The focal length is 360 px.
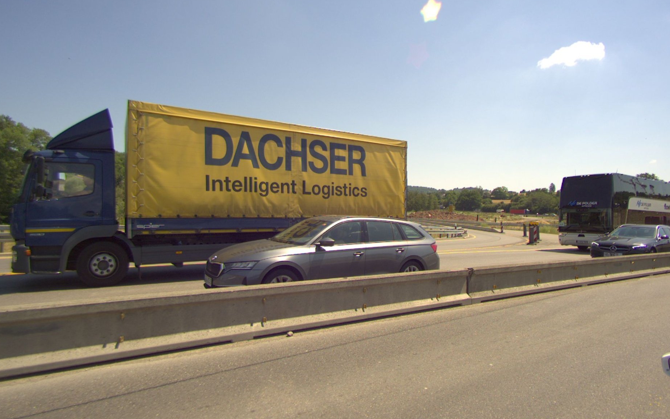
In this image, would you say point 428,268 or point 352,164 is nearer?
point 428,268

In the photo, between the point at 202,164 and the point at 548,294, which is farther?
the point at 202,164

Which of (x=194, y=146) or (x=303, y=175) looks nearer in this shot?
(x=194, y=146)

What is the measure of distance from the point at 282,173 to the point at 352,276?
442cm

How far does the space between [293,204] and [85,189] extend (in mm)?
4314

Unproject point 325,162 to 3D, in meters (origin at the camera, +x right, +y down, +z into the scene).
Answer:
(-0.24, -1.19, 9.43)

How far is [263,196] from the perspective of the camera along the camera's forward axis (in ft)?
27.8

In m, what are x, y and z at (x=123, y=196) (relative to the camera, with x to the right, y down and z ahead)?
(-4.24, -0.26, 7.12)

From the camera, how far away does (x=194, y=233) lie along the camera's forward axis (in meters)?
8.42

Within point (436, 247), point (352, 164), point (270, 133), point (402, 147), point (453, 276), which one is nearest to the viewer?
point (453, 276)

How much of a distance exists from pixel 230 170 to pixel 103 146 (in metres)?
2.48

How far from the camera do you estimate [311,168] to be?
9.18 m

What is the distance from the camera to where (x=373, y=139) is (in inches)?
402

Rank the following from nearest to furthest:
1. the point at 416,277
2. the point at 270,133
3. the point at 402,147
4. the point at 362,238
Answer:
the point at 416,277 < the point at 362,238 < the point at 270,133 < the point at 402,147

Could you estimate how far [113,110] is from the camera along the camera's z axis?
22.9ft

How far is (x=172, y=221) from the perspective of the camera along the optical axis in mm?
7478

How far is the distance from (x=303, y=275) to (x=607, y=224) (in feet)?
61.2

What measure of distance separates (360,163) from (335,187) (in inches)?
41.9

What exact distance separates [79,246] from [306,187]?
193 inches

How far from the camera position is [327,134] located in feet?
31.0

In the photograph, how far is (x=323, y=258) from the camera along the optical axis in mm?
5739

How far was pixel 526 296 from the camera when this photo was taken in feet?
22.2

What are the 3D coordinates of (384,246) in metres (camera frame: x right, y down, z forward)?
(0.90, 0.65, 6.47)
